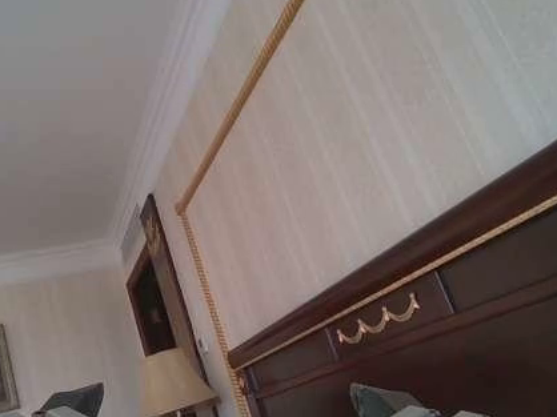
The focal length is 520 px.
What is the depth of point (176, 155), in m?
2.62
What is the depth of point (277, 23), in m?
1.59
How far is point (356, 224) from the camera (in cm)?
144.0
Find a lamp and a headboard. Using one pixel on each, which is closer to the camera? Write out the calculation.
Lamp: pixel (172, 388), depth ≈ 250.3 cm
Headboard: pixel (476, 311), depth ≈ 107.2 cm
Compare the depths: 107.2 < 250.3
Closer: headboard
